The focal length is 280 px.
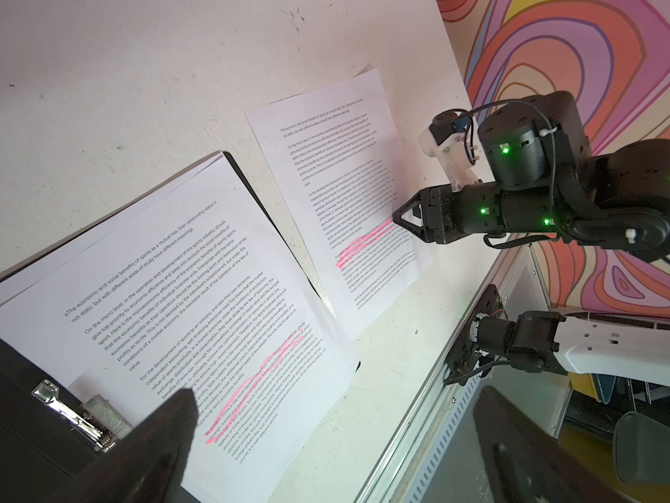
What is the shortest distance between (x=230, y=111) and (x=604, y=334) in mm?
551

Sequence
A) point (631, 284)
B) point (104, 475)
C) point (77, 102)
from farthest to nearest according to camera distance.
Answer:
point (631, 284)
point (77, 102)
point (104, 475)

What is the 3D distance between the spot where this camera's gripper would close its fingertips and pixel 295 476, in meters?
0.317

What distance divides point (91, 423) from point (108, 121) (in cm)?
23.4

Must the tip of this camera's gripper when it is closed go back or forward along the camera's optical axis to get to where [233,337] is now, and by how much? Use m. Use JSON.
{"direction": "forward", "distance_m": 0.200}

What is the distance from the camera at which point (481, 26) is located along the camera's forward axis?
52.8 centimetres

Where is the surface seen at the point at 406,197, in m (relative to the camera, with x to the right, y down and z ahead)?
(0.114, -0.080, 0.449)

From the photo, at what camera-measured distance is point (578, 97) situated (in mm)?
494

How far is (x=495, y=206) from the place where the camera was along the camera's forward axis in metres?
0.319

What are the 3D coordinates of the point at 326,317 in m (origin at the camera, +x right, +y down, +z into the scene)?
(-0.011, 0.078, 0.358)

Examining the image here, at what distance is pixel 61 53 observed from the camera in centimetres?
21.7

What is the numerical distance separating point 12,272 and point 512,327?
0.632 metres

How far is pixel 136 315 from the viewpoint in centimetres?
24.4

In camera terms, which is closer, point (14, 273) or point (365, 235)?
point (14, 273)

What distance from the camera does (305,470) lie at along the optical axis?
0.344 metres

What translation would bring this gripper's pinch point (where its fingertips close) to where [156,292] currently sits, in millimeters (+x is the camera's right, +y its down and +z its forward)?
(-160, -15, 158)

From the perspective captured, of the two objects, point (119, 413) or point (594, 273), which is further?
point (594, 273)

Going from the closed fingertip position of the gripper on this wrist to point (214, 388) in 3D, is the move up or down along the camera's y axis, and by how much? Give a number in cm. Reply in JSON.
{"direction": "down", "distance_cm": 7.8}

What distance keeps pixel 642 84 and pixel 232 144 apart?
61.5cm

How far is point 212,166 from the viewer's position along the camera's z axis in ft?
0.915

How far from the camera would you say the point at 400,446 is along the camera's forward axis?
1.444ft

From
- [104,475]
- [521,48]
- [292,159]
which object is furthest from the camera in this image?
[521,48]

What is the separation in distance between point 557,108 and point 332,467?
0.439 meters

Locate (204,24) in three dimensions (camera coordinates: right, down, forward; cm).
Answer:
(-13.2, -21.4, 27.6)

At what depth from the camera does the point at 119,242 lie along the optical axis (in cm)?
23.8

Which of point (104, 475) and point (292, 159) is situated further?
point (292, 159)

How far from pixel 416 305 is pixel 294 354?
0.735 feet
